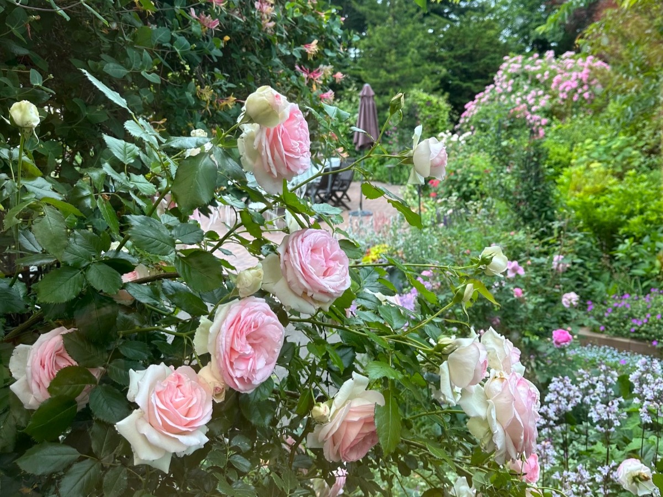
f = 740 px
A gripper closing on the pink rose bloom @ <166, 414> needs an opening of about 9.9cm.
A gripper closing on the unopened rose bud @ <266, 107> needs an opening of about 4.0cm.
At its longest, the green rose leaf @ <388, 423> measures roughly 6.9cm.
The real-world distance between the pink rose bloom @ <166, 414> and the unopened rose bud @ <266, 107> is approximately 32.9cm.
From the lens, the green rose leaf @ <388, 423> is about 79.8cm away.
